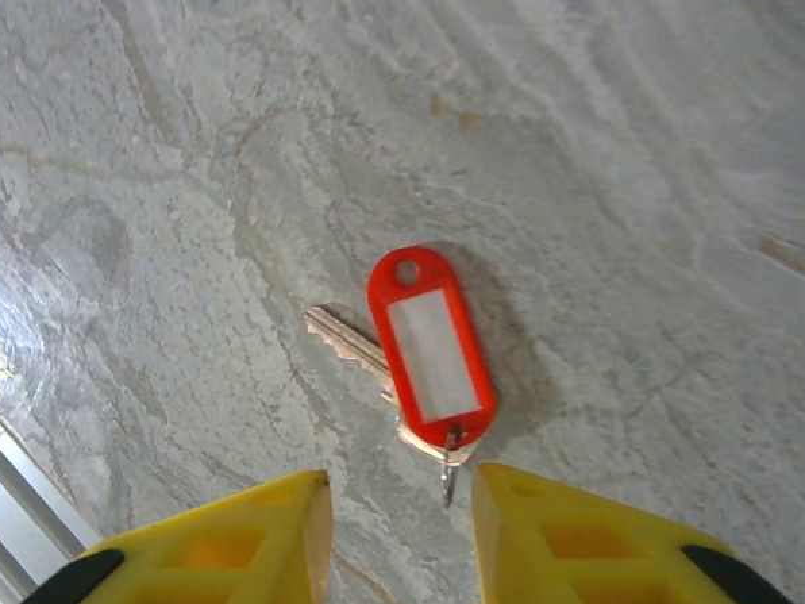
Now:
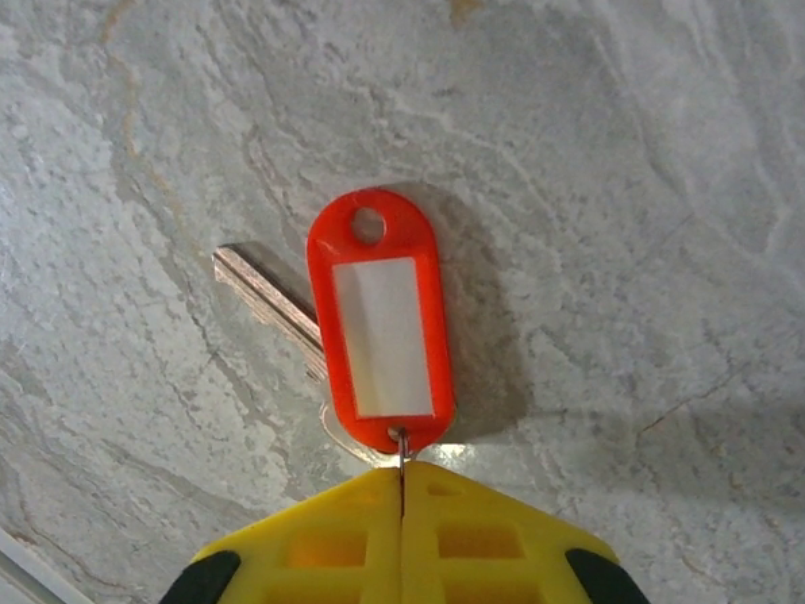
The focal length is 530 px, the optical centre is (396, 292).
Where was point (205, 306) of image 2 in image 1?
[291, 333]
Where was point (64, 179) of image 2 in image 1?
[199, 245]
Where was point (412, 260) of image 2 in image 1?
[441, 286]
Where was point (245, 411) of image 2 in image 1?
[316, 419]
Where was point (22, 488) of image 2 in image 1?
[131, 502]
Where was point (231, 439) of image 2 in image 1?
[304, 446]
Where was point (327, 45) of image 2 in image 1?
[381, 147]
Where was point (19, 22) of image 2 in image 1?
[186, 146]
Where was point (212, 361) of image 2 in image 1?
[293, 378]
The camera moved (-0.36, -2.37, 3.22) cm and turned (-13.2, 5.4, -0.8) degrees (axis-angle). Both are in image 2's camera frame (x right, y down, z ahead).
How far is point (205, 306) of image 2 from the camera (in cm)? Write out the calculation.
Match in image 1: (291, 333)
Lens distortion: small
With the camera's turn undone = (291, 333) rotated by (13.2, -5.4, 0.8) degrees = (237, 208)
Disparity in y = 208 − 306 = -98 px
Pixels from centre = 208 − 292 = -84 px
Depth = (focal length × move down − pixels from centre × move ahead) / disparity = (530 × (-2.37) − (-84) × 3.22) / (-98) = (-1256.1 − (-270.48)) / (-98) = -985.62 / (-98) = 10.1 cm
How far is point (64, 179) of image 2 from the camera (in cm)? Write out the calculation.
Match in image 1: (199, 245)
Lens distortion: small
With the camera's turn undone = (199, 245) rotated by (13.2, -5.4, 0.8) degrees = (129, 109)
Disparity in y = 109 − 179 = -70 px
Pixels from centre = 109 − 292 = -183 px
Depth = (focal length × move down − pixels from centre × move ahead) / disparity = (530 × (-2.37) − (-183) × 3.22) / (-70) = (-1256.1 − (-589.26)) / (-70) = -666.84 / (-70) = 9.5 cm
